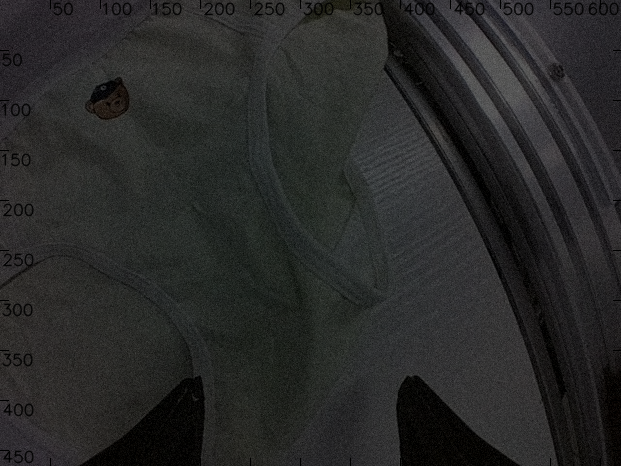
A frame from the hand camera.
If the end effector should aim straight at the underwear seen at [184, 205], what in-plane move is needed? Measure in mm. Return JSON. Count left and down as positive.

{"left_mm": 49, "down_mm": -39}

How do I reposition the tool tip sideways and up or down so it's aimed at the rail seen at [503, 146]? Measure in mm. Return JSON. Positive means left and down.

{"left_mm": -100, "down_mm": -64}

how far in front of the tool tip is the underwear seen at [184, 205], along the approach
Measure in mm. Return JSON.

{"value_mm": 62}

